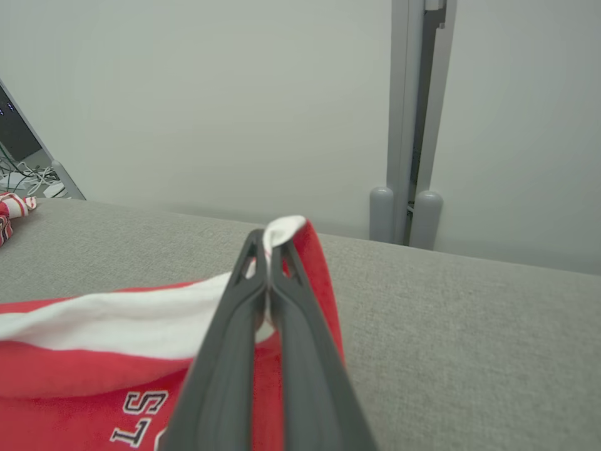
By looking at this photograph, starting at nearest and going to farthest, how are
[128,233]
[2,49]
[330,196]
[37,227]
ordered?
[128,233] → [37,227] → [330,196] → [2,49]

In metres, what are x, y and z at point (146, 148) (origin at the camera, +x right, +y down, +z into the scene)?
(-0.350, -0.175, 0.661)

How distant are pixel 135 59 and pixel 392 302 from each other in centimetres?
58.9

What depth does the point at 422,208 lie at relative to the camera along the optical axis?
19.54 inches

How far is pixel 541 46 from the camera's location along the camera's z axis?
1.083ft

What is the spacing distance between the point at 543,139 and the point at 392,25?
22.8 centimetres

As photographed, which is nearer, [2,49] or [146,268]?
[146,268]

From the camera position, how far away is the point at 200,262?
10.33 inches

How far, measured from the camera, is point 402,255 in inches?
10.10

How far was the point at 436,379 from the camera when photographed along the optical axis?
16.8cm

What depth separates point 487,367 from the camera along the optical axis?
172mm

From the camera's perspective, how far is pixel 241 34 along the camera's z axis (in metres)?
0.43

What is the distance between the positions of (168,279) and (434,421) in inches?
8.11

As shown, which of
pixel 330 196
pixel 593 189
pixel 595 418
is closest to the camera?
pixel 595 418

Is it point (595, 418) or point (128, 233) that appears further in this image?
point (128, 233)

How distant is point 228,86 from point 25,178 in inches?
58.46

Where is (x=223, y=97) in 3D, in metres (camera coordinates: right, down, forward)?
(-0.132, -0.218, 0.505)

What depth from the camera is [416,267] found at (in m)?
0.24

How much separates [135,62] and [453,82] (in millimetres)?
519

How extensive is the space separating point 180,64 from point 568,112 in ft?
1.77

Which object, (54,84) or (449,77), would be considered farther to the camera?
(54,84)

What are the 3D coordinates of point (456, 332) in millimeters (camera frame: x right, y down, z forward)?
(92, 64, 190)

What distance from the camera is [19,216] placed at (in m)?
0.36
